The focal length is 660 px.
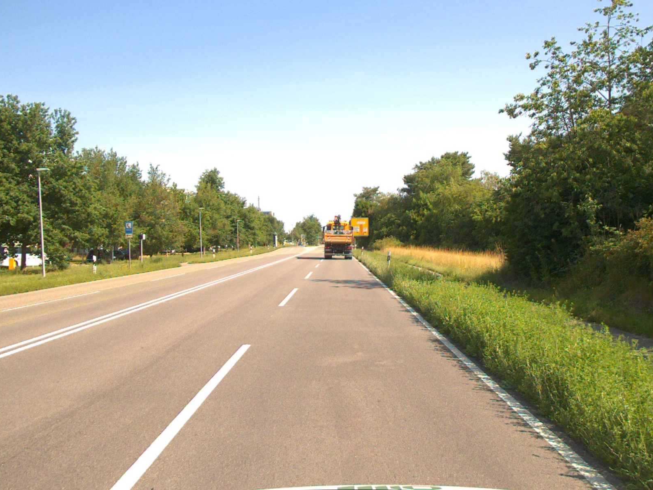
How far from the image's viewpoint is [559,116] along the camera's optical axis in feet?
83.8

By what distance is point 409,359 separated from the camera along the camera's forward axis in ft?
28.6

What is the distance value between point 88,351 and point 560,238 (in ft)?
53.0

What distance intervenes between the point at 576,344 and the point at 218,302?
1131cm

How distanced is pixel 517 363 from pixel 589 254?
12.3 m

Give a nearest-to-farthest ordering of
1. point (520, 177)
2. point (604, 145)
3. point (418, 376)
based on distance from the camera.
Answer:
point (418, 376), point (604, 145), point (520, 177)

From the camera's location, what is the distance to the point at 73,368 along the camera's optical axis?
7.99 meters

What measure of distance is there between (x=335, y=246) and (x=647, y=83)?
38.1m

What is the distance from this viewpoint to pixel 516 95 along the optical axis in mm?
20430

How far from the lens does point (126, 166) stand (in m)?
75.4

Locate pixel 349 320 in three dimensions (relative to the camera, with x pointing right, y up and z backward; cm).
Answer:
(47, -143, -1307)

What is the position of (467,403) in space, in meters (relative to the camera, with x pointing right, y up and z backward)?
(1.37, -1.47, -6.36)

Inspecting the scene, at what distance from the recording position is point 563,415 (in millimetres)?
5627

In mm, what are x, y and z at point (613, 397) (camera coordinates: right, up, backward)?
(2209, -1116, -4989)

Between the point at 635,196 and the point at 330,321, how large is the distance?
11962 mm

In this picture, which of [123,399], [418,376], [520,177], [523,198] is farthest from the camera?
[523,198]

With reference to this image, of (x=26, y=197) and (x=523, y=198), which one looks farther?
(x=26, y=197)

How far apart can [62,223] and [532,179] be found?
109ft

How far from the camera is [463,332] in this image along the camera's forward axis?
32.2 ft

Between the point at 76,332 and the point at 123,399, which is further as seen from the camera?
the point at 76,332

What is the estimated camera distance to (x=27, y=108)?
44830mm

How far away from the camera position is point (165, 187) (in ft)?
239

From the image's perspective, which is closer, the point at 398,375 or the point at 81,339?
the point at 398,375
